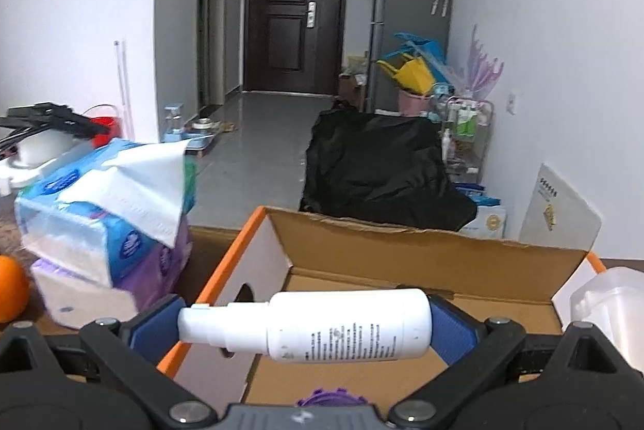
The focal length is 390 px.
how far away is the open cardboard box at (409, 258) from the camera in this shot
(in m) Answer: The distance between the lens and the open cardboard box at (409, 258) is 0.340 m.
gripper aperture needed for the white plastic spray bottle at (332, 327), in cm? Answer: For the white plastic spray bottle at (332, 327), the width is 2.6 cm.
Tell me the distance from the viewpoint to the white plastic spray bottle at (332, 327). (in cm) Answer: In camera coordinates, the white plastic spray bottle at (332, 327) has a depth of 12.5 cm.
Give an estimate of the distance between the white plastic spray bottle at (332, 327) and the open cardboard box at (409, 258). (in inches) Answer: Measured in 3D, the distance from the white plastic spray bottle at (332, 327) to the open cardboard box at (409, 258) is 9.1 in.
